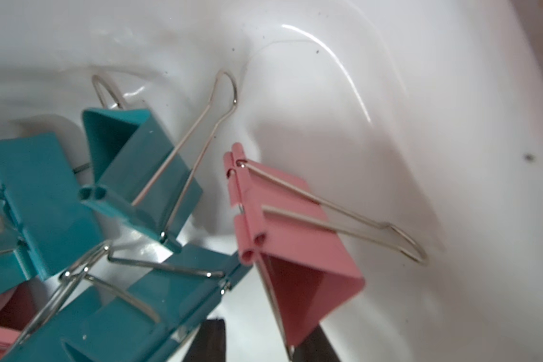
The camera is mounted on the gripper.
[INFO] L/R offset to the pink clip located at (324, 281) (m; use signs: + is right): 0.02
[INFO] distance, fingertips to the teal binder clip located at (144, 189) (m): 0.05
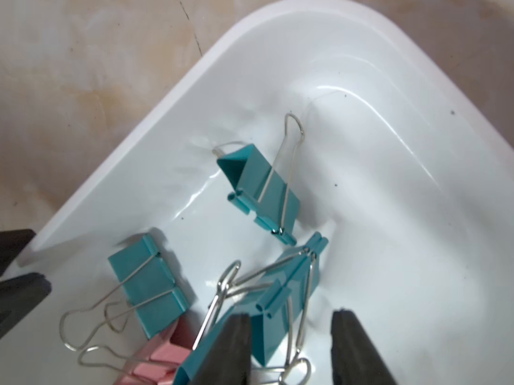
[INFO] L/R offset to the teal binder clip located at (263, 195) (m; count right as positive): -0.01
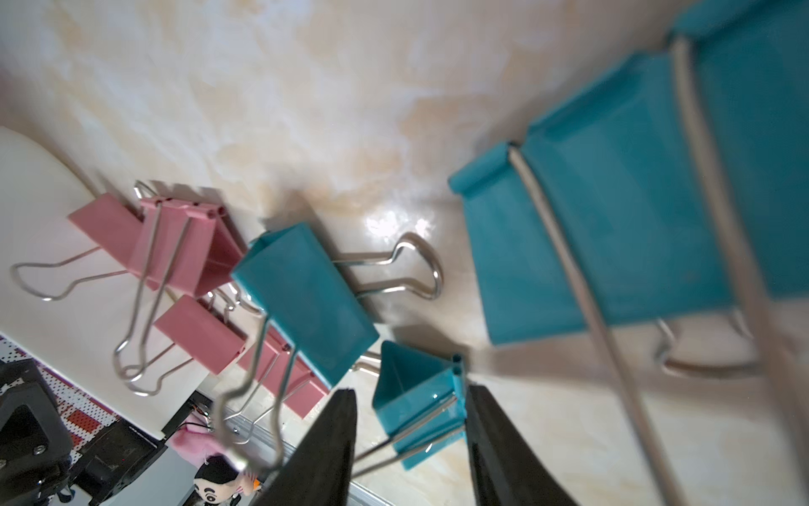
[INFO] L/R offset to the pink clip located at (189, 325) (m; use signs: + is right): -0.14
